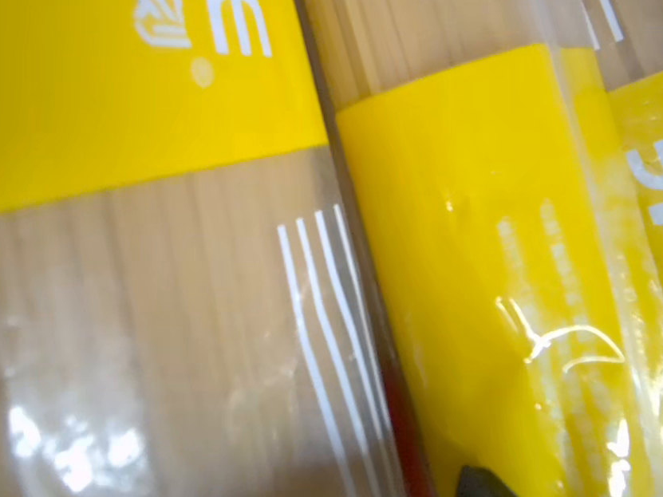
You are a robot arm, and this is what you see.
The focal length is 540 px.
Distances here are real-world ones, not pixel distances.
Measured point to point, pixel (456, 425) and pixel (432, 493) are 16 mm apart.
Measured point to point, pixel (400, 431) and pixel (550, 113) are 62 mm apart.
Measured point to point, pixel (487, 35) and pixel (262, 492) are 83 mm apart.
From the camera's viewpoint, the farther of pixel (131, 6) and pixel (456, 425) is pixel (456, 425).
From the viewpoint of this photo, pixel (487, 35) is 103 mm away.
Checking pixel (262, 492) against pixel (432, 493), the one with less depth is pixel (262, 492).
